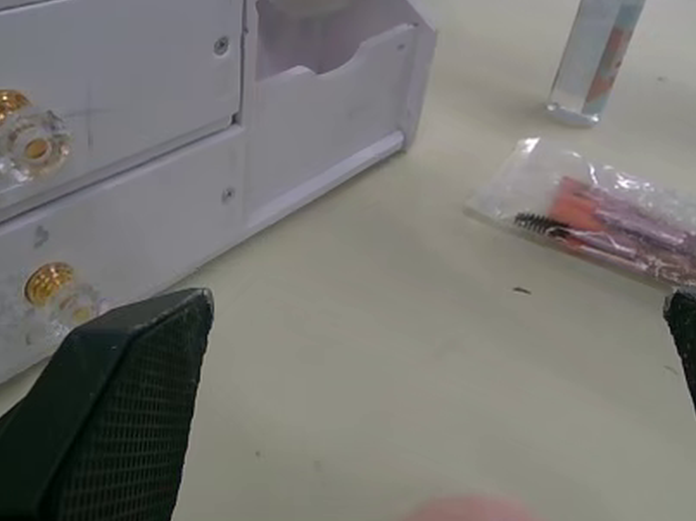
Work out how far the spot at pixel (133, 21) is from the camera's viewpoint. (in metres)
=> 0.174 m.
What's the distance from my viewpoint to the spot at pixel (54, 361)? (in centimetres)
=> 7.3 cm.
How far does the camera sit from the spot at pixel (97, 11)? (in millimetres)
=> 165 mm.
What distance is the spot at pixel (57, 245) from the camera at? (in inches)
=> 7.5 in.
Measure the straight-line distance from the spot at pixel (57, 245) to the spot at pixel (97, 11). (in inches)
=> 2.6 in.
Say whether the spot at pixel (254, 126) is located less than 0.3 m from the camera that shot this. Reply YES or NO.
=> YES.
